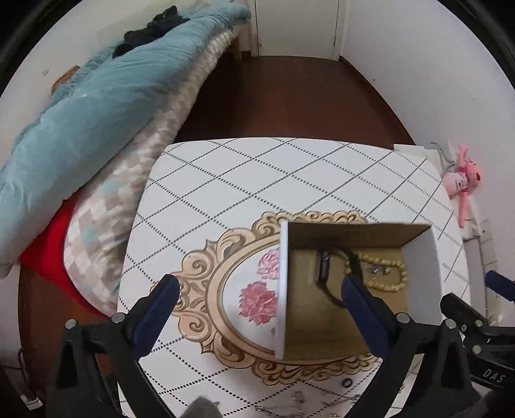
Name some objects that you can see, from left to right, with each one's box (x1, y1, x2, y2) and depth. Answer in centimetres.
1. checkered mattress: [63, 26, 241, 316]; 24.2 cm
2. white cardboard box: [275, 221, 444, 360]; 18.0 cm

